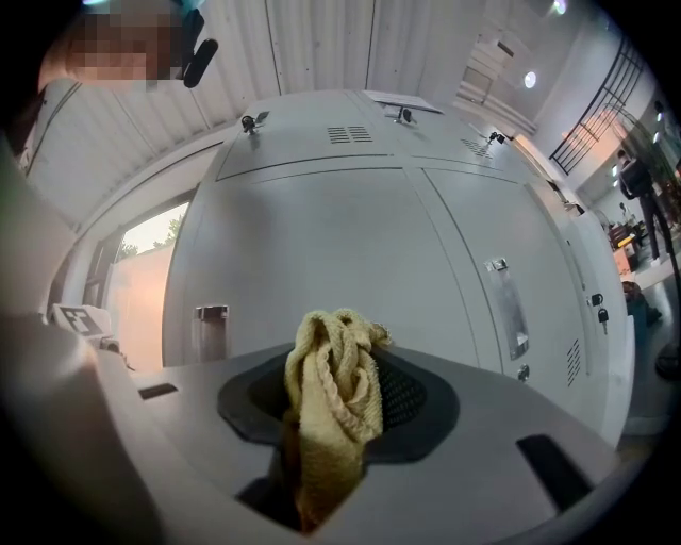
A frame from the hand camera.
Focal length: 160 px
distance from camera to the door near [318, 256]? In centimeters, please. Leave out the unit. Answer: 13.9
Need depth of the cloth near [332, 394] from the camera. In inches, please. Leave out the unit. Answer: 2.4
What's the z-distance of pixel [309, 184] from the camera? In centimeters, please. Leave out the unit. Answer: 17.2
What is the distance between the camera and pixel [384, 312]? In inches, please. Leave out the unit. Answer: 4.8
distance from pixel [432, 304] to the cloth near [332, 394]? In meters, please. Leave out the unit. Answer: 0.106
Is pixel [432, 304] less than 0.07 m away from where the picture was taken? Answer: Nope.
